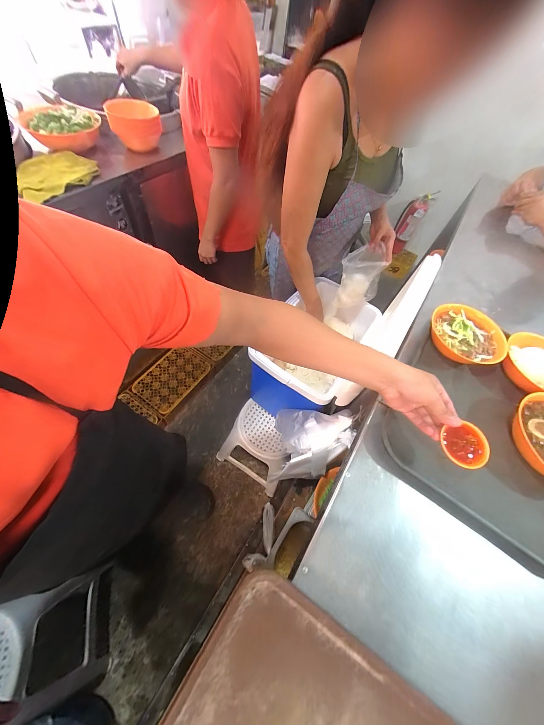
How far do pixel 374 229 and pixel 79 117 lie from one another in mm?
941

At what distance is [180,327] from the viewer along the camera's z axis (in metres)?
0.268

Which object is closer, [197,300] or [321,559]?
[197,300]

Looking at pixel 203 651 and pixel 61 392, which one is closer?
pixel 61 392

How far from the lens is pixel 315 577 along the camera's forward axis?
34.0cm

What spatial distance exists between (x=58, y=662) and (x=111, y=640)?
0.567ft

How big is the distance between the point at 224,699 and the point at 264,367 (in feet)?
1.904

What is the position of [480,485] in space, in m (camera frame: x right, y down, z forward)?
(0.342, 0.203, 0.413)

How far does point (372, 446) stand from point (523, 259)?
39.54 inches

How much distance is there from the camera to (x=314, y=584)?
33.4cm

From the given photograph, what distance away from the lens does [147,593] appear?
100.3 centimetres

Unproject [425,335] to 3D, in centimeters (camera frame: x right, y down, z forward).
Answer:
(35.7, -6.3, 58.2)

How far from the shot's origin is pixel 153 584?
1.022m

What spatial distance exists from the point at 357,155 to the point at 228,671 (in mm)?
881

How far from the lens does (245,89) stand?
1.969ft

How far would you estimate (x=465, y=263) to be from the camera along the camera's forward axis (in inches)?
30.17

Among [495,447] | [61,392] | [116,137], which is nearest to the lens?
[61,392]

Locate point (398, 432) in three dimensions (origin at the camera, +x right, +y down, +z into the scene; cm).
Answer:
(23.1, 12.7, 45.7)

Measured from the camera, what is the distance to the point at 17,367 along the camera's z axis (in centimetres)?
16.9

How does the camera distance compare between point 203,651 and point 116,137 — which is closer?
point 203,651

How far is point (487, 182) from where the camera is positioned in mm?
1072

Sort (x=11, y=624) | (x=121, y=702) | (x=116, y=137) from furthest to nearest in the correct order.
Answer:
(x=121, y=702), (x=116, y=137), (x=11, y=624)

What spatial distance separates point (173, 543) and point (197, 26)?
163.8 centimetres
